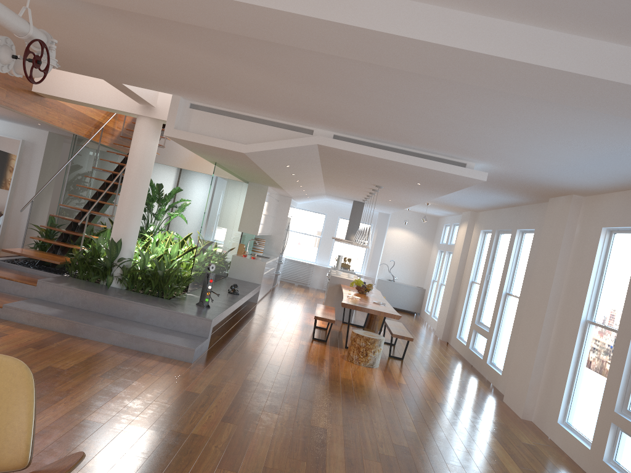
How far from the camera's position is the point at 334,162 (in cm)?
695

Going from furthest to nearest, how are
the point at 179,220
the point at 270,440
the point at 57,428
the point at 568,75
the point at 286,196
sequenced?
1. the point at 286,196
2. the point at 179,220
3. the point at 270,440
4. the point at 57,428
5. the point at 568,75

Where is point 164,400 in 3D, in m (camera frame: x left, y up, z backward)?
(1.24, -1.35, -4.50)

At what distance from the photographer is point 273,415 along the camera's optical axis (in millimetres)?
4713

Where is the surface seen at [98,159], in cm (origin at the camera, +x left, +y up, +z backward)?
(377, 135, -952)

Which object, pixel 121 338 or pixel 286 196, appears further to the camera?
pixel 286 196

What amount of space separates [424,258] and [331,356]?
8.17 m

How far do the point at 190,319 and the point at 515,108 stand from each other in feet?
14.0

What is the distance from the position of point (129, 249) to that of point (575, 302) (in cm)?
538

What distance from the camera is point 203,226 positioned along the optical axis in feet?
25.5

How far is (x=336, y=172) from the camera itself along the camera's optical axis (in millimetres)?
7916

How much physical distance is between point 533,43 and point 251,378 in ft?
13.9

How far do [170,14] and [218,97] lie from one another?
236cm

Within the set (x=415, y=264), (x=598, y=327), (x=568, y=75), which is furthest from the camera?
(x=415, y=264)

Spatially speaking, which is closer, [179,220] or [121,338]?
[121,338]

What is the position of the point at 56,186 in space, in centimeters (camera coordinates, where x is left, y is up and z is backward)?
(547, 105, -1154)

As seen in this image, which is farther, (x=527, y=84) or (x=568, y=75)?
(x=527, y=84)

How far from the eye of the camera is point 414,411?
5778 millimetres

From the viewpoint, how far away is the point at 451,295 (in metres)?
11.2

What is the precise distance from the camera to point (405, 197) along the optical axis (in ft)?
30.9

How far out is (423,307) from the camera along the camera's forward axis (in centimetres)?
1449

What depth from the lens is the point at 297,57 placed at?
3.54 m

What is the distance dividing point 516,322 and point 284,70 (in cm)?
535
